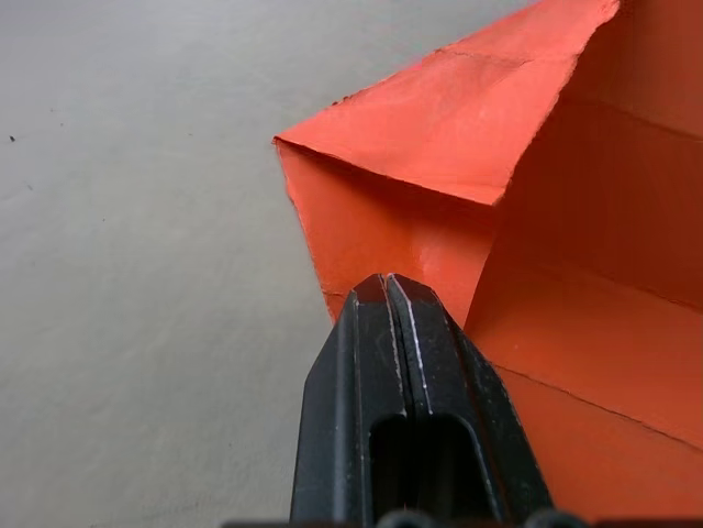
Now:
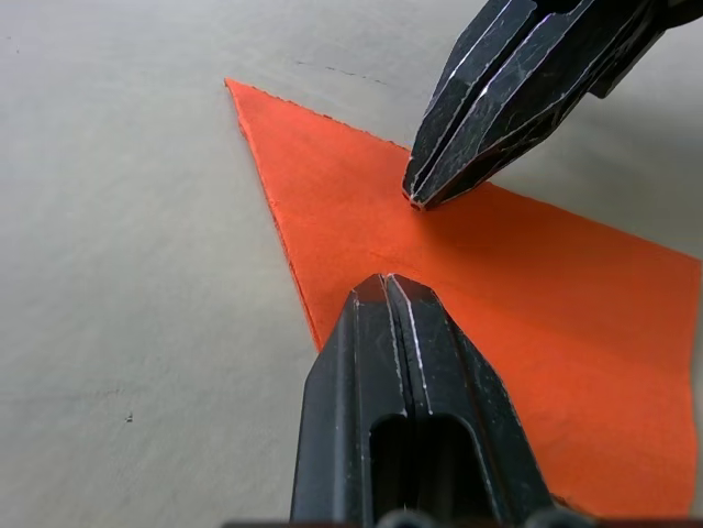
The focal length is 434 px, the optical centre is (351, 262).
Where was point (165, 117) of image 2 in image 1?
[211, 178]
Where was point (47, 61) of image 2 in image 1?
[91, 126]
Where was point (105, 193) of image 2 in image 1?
[160, 267]
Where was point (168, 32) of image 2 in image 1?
[206, 83]
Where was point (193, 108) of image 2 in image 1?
[239, 166]
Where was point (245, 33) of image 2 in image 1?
[283, 78]
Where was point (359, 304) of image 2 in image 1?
on the gripper
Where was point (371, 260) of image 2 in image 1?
hidden
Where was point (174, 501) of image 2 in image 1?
out of view
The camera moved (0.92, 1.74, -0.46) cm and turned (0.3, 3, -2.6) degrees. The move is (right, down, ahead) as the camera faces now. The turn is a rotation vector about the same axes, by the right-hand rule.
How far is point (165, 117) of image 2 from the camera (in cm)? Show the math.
Same point in image 1: (211, 178)
Lens distortion: small
Corrected for the turn = (211, 178) rotated by (-0.3, -3, 2.6) degrees = (190, 172)
Parallax in y = 172 - 117 = 55 px
Pixels from centre = 172 - 262 = -90 px
Depth = (focal length · move down - pixels from centre · move ahead) / parallax = (434 · 1.74 - (-90) · (-0.46)) / 55 = (755.16 - 41.4) / 55 = 713.76 / 55 = 13.0 cm
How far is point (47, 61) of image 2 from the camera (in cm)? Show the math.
Same point in image 1: (91, 126)
Lens distortion: small
Corrected for the turn = (91, 126) rotated by (-0.3, -3, 2.6) degrees = (66, 111)
Parallax in y = 111 - 61 = 50 px
Pixels from centre = 111 - 262 = -151 px
Depth = (focal length · move down - pixels from centre · move ahead) / parallax = (434 · 1.74 - (-151) · (-0.46)) / 50 = (755.16 - 69.46) / 50 = 685.7 / 50 = 13.7 cm
